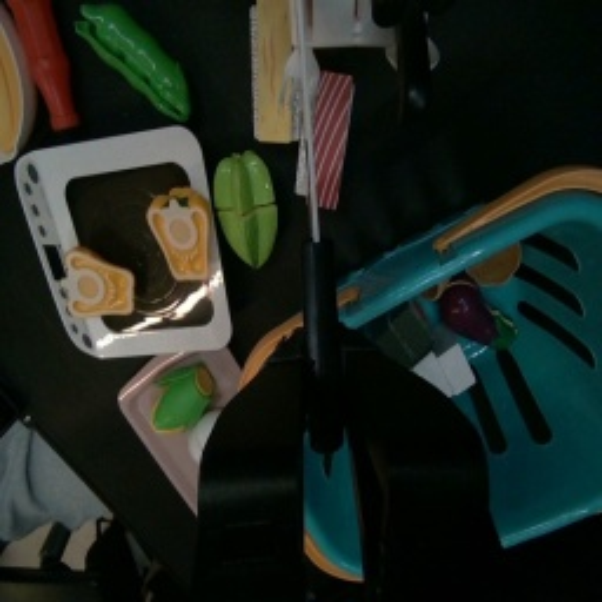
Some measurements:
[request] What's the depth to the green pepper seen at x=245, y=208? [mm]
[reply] Around 300 millimetres.
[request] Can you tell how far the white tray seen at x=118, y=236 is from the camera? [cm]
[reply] 33 centimetres, roughly.
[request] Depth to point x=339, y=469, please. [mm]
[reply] Looks like 347 millimetres.
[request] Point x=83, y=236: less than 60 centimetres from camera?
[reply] yep
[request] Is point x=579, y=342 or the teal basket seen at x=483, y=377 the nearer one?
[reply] Point x=579, y=342.
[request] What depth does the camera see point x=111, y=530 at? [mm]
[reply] Roughly 1665 millimetres.
